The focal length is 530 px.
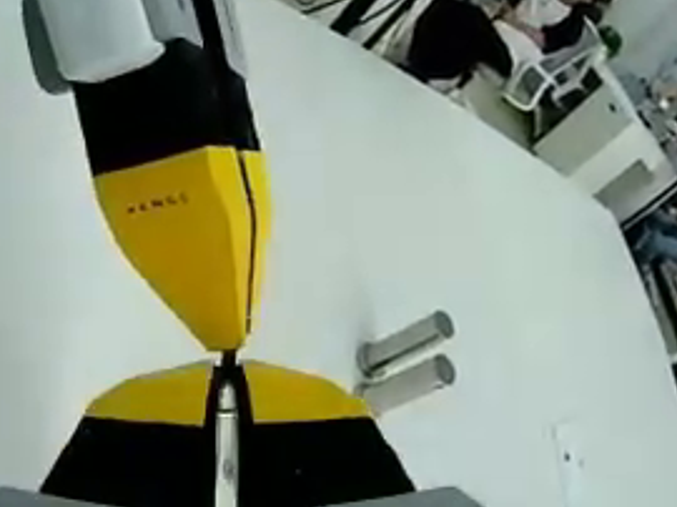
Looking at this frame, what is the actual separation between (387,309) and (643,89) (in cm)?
529.5

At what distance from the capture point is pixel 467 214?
558 millimetres

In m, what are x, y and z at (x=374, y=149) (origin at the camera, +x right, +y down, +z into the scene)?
(0.035, -0.096, 0.497)

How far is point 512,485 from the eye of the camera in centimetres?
39.7

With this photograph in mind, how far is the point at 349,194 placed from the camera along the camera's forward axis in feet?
1.412

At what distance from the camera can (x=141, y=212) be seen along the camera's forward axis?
9.7cm

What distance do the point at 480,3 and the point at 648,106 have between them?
2846mm

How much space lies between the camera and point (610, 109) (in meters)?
3.098

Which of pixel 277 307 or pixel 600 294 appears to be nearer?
pixel 277 307

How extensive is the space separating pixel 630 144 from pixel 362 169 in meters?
3.370

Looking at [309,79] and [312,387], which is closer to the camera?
[312,387]

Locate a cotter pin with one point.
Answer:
[224,432]

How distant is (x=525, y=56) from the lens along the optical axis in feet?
7.535

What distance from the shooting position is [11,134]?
0.243 m

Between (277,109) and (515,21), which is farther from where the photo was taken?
(515,21)

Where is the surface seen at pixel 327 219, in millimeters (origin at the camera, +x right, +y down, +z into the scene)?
(-8, -25, 395)

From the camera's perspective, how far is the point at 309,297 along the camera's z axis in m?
0.344
